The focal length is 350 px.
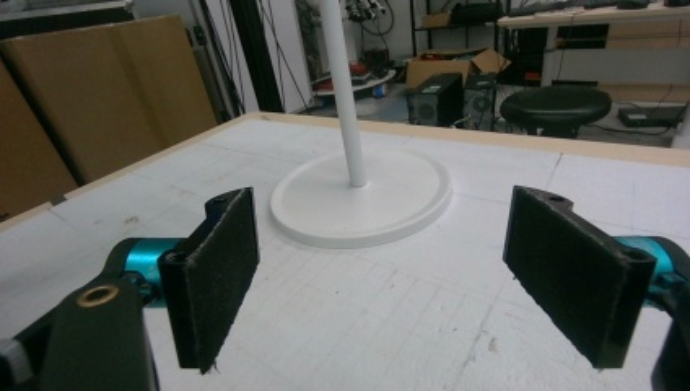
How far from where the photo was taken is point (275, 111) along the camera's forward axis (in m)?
1.644

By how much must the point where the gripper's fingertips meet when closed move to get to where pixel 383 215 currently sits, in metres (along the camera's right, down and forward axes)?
(0.030, 0.011, 0.235)

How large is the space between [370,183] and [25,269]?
1.306ft

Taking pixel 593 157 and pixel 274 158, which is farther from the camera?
pixel 274 158

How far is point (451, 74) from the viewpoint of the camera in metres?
1.963

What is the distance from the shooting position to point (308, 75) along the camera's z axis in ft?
9.194

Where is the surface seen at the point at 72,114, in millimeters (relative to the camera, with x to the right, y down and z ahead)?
(-1167, -349, 1505)

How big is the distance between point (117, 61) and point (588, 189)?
6.372 ft

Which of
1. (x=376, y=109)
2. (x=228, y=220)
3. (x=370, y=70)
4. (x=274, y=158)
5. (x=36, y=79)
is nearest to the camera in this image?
(x=228, y=220)

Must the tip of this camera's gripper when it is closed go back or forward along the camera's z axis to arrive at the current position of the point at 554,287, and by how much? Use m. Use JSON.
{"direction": "back", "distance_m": 0.030}

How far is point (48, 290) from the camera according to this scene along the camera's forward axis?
35.1 cm

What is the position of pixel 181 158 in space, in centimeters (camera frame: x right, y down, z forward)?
(-28.5, -6.5, 61.9)

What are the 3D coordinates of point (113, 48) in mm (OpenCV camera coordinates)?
(-1071, -686, 1624)

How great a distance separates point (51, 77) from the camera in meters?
1.440

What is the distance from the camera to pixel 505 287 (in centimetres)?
26.0

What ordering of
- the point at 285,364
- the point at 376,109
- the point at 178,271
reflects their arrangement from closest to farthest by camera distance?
1. the point at 178,271
2. the point at 285,364
3. the point at 376,109

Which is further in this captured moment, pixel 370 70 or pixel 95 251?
pixel 370 70

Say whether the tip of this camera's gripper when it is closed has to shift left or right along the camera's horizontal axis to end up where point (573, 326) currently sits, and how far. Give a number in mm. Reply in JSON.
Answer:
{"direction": "right", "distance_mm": 41}

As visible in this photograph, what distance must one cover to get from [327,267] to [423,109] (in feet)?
5.141

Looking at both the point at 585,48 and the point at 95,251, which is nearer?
the point at 95,251

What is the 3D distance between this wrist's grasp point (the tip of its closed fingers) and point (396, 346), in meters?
0.154

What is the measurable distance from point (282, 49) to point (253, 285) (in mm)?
2383

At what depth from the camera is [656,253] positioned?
0.232ft

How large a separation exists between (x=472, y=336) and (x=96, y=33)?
6.464 feet

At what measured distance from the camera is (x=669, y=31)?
1498mm

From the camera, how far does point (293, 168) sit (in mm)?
506

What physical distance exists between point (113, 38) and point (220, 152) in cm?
147.5
